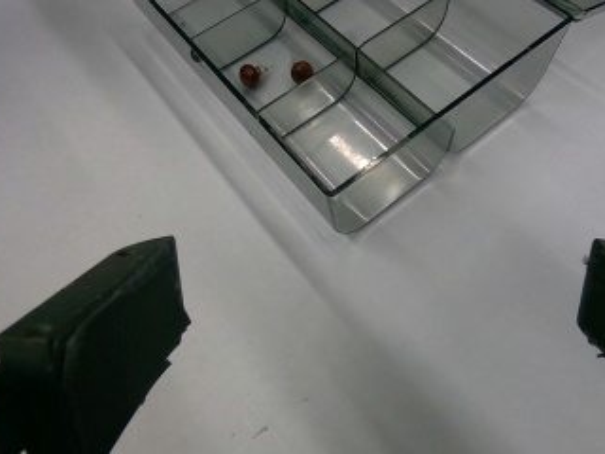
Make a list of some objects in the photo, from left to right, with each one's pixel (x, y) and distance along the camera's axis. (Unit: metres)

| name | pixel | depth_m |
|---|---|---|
| small brown bead | [250, 74] | 0.206 |
| small brown bead | [301, 70] | 0.207 |

